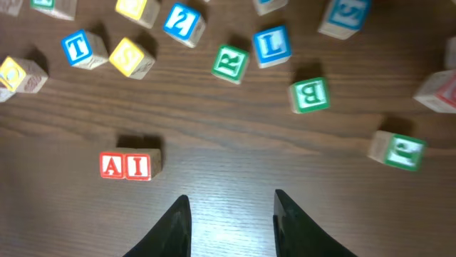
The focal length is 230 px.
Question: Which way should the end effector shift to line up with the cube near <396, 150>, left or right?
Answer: Right

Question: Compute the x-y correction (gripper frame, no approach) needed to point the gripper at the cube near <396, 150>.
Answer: 0.161 m to the right; 0.039 m down

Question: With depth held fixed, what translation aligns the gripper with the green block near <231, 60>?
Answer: 0.005 m to the right; 0.036 m up

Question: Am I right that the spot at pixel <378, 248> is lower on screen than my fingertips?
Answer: Yes

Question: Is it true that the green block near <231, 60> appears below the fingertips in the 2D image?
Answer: No

